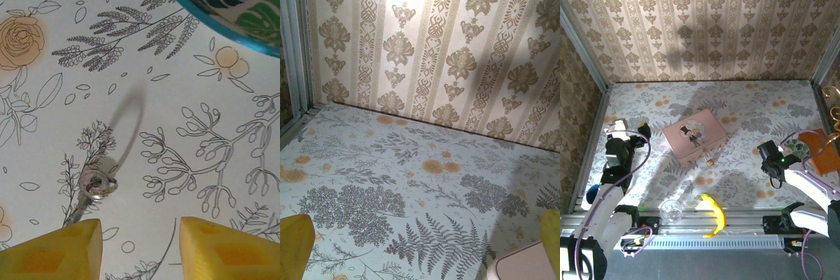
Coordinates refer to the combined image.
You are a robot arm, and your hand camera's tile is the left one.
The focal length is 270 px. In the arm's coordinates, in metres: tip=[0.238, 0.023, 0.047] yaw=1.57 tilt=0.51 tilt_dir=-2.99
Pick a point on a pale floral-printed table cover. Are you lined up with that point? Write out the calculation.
Pale floral-printed table cover: at (17, 136)
Where the gripper would land: (146, 208)
Gap right in the image ≈ -0.063 m
Gap up in the image ≈ 0.036 m
Image right, in the arm's axes = (cos(yaw), sin(yaw)) = (cos(1.57), sin(1.57)) = (0.001, 1.000)
Image up, in the arm's axes = (-sin(yaw), cos(yaw)) = (-1.000, 0.001)
Move = gap right × image right + gap up × image up = -0.063 × (0.001, 1.000) + 0.036 × (-1.000, 0.001) = (-0.036, -0.063) m
Target = tip + move = (0.238, 0.023) + (-0.036, -0.063) = (0.202, -0.040) m
Length of the move = √((-0.036)² + (-0.063)²) = 0.073 m
Lined up (within 0.02 m)? 0.073 ≥ 0.02, so no
